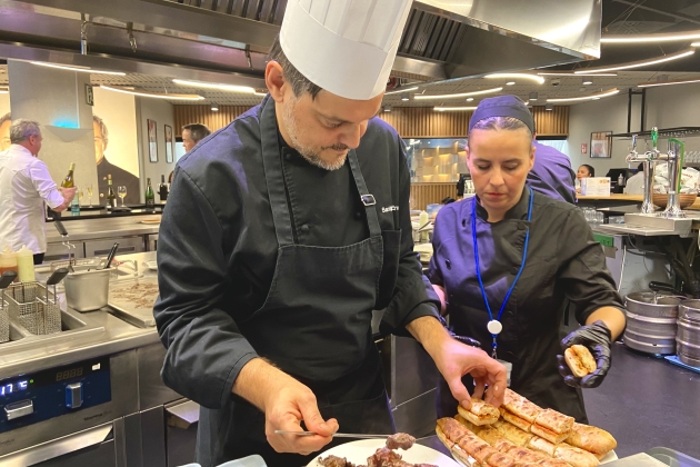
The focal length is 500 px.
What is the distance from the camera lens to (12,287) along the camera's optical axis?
196 centimetres

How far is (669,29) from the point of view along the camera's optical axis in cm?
779

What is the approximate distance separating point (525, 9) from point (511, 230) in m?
0.99

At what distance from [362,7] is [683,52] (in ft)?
21.4

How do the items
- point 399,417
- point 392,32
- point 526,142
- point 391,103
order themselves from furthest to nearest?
1. point 391,103
2. point 399,417
3. point 526,142
4. point 392,32

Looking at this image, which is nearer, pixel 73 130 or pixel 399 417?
pixel 399 417

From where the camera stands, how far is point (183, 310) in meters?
1.11

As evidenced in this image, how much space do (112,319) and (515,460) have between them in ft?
5.46

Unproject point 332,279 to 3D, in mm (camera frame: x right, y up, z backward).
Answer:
(-42, -112, -1226)

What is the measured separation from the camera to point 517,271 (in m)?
1.76

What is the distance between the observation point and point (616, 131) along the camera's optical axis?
12.9 metres

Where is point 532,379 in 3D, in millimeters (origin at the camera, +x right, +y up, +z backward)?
(636, -509, -1753)

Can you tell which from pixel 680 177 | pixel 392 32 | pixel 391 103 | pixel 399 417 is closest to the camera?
pixel 392 32

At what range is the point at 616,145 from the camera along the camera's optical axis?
42.4 feet

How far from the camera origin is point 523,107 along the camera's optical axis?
5.91ft

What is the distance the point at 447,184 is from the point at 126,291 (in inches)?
490

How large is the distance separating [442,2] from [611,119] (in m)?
13.1

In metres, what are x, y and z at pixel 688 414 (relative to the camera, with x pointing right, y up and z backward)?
(2.25, -1.20, -3.35)

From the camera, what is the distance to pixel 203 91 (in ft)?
34.6

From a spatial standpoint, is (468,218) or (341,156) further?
(468,218)

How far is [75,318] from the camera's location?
2004 millimetres

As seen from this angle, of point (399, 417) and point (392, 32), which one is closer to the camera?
point (392, 32)

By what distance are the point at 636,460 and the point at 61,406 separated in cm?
177
